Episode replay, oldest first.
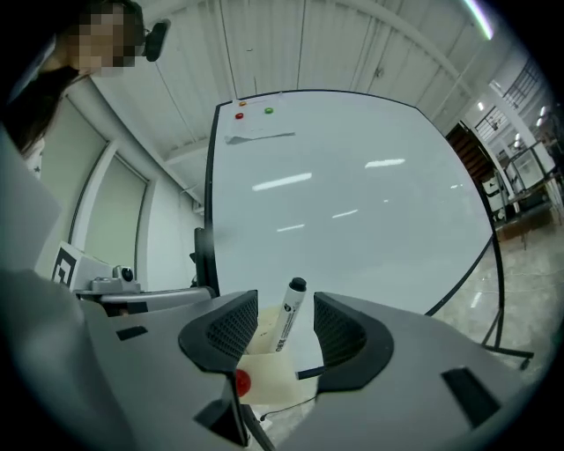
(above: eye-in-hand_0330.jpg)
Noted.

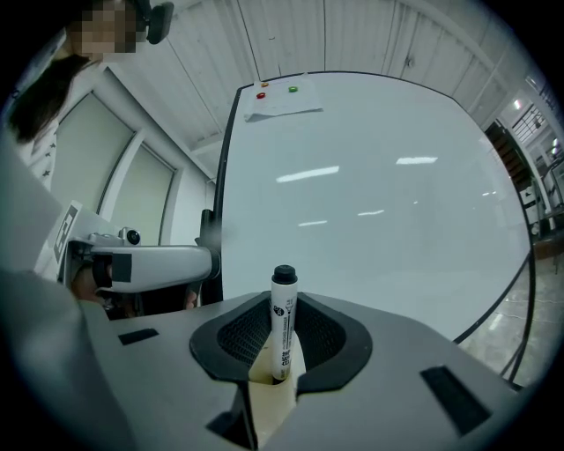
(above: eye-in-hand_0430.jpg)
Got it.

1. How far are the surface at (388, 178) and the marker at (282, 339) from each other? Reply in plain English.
My estimate is 260 mm.
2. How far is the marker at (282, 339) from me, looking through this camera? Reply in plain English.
It's about 88 mm away.
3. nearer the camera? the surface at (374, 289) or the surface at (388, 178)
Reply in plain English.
Pretty sure it's the surface at (374, 289).
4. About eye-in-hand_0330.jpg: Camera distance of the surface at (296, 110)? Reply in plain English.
Estimated at 363 mm.
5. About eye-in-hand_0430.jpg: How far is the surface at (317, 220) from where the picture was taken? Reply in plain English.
Looks like 186 mm.
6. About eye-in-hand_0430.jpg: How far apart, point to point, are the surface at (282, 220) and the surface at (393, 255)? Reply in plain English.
roughly 167 mm
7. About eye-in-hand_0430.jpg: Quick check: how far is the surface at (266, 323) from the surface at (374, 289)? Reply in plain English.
Just about 145 mm.
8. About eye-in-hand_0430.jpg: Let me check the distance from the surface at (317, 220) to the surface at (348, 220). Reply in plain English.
I'd say 44 mm.
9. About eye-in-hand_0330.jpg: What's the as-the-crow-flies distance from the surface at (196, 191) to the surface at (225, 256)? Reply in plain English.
Approximately 2693 mm.
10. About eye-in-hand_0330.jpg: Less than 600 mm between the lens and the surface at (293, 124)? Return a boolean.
True
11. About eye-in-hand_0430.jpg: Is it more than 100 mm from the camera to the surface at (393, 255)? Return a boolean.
True
